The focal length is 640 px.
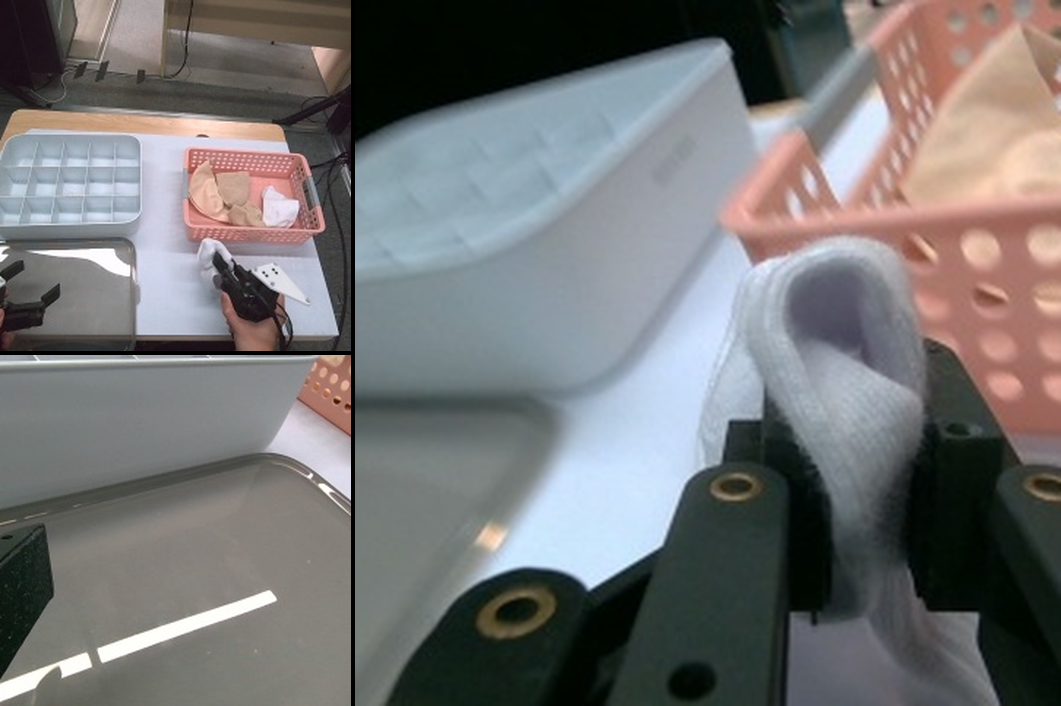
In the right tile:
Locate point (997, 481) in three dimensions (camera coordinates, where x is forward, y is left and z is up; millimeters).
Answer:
(71, -34, -15)

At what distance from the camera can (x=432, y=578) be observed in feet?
0.770

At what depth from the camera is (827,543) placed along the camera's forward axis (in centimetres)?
8.0

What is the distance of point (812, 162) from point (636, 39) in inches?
54.85

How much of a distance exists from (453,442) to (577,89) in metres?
0.276

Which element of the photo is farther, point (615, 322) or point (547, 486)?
point (615, 322)

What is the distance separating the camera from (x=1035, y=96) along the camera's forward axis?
256 mm

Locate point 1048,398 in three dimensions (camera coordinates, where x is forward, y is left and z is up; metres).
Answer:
(0.164, -0.093, -0.013)

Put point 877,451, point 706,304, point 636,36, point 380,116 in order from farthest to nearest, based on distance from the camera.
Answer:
point 636,36
point 380,116
point 706,304
point 877,451

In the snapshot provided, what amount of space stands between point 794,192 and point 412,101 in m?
1.289

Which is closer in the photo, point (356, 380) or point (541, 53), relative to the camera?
point (356, 380)

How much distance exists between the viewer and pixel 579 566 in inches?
8.46

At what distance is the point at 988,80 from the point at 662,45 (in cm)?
131.5

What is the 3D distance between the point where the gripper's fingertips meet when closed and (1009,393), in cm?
8.3

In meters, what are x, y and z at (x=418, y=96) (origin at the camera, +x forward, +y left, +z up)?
(1.290, 0.537, 0.485)

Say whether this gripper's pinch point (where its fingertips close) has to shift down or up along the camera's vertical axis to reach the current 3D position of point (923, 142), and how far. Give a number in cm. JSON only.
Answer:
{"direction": "up", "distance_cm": 9.9}

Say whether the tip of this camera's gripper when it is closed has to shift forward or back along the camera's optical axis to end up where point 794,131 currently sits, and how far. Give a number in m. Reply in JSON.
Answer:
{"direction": "forward", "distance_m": 0.101}

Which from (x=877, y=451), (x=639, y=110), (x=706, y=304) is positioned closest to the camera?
(x=877, y=451)

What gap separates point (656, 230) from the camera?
30.8cm

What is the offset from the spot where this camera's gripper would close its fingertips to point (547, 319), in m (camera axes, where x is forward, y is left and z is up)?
(0.156, 0.088, 0.020)

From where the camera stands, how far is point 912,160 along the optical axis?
0.277 m

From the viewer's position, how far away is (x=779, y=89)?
1.544 metres

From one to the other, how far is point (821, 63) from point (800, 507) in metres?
1.954

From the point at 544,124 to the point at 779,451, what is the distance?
46.2 centimetres

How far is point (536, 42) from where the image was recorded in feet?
4.705

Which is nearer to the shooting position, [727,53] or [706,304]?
[706,304]

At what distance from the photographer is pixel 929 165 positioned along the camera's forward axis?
263mm
